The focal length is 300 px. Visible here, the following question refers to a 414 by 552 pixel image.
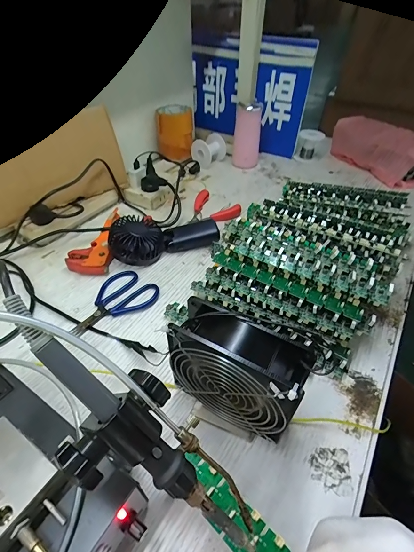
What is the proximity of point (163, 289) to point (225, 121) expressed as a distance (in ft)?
1.831

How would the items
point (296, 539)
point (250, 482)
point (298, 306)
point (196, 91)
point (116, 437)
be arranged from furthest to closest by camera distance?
point (196, 91), point (298, 306), point (250, 482), point (296, 539), point (116, 437)

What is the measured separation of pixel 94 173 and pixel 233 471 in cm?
51.1

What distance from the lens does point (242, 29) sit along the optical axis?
0.612 m

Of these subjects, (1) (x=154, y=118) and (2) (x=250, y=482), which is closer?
(2) (x=250, y=482)

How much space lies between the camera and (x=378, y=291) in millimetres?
353

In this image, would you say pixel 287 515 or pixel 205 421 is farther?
pixel 205 421

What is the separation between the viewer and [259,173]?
71.3 centimetres

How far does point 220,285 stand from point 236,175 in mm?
395

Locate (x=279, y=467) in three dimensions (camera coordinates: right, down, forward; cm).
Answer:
(6.9, 18.3, 28.7)

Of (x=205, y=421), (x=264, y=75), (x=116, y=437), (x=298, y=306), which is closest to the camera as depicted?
(x=116, y=437)

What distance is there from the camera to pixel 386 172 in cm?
65.3

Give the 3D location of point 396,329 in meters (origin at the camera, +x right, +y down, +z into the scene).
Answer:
(0.252, 0.072, 0.400)

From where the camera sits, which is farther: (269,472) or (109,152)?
(109,152)

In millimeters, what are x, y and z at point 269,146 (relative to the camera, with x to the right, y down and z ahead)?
(160, -331, 773)

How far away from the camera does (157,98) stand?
713 mm

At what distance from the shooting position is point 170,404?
0.331m

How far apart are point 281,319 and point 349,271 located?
0.330ft

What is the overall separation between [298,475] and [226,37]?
80.7 centimetres

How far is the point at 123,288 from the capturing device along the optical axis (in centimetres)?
45.3

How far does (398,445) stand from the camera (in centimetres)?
78.4

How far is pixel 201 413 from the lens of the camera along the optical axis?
1.029 feet

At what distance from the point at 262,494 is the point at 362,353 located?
0.202 m
